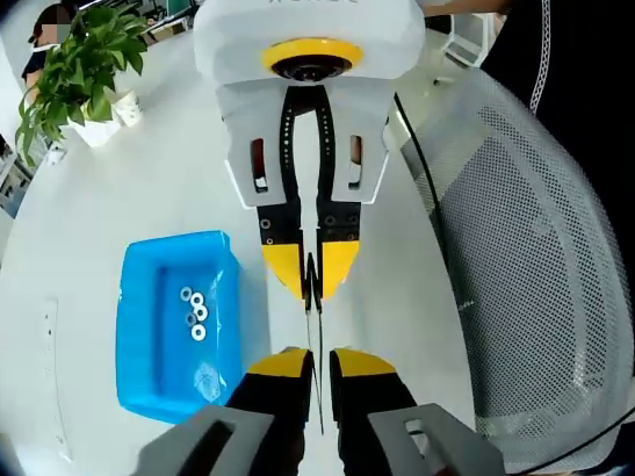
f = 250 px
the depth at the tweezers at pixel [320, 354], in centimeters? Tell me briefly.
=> It's about 19.7 cm away.
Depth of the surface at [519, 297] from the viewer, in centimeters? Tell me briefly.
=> The surface at [519, 297] sits about 17.5 cm away.
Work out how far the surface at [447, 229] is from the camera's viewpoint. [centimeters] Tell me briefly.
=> I'd estimate 28.5 cm.
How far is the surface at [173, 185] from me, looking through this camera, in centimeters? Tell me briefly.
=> That's 30.0 cm.
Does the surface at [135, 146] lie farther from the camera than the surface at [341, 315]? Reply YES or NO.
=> YES
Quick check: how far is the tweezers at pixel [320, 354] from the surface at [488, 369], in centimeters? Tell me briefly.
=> Somewhere around 18.1 cm.
